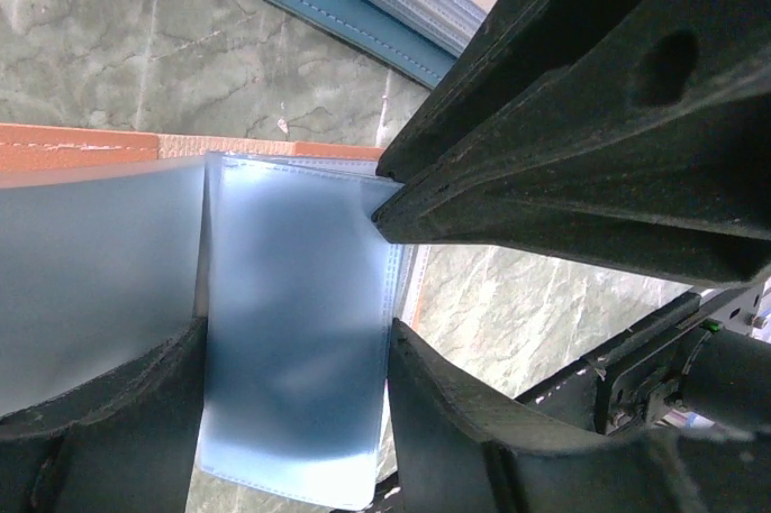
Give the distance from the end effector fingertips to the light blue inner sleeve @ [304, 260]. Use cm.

3.0 centimetres

